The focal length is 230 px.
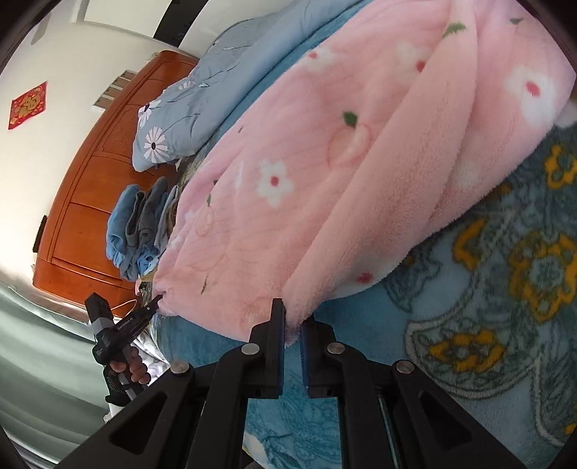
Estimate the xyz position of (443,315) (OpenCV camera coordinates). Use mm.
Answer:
(65, 33, 73)

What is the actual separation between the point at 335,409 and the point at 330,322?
5.2 centimetres

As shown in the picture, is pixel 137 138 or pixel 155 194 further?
pixel 137 138

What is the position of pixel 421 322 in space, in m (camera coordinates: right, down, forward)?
(0.058, 0.037, 0.080)

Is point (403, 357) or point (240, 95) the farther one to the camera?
point (240, 95)

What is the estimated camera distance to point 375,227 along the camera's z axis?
0.09m

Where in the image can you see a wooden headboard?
(91, 185)

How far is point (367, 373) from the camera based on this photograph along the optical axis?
60mm

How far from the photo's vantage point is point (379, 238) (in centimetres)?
8.8

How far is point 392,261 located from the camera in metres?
0.09

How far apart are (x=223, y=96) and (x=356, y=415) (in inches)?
29.41

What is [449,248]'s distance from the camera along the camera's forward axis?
0.262 feet

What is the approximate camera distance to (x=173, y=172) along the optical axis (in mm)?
971

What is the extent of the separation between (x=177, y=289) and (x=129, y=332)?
6.02 inches

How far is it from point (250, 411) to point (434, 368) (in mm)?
148

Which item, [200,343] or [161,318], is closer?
[200,343]

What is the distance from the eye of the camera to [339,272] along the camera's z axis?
0.10 metres

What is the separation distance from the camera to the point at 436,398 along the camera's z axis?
1.76 inches
